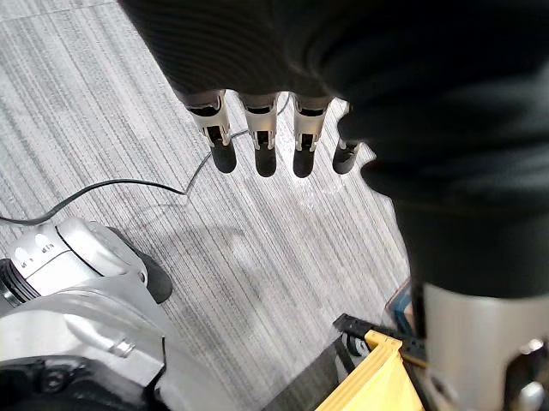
I need the actual distance from the surface at (6, 116) to the surface at (438, 355), not the on-screen one. (Unit: inches)
Roughly 27.3 inches

How far apart are the surface at (63, 32) and the surface at (147, 237) in real space, point to point? (Unit: inches)
Roughly 16.9 inches

What distance separates the surface at (147, 237) from the camera? (Unit: inches)
Roughly 20.9 inches

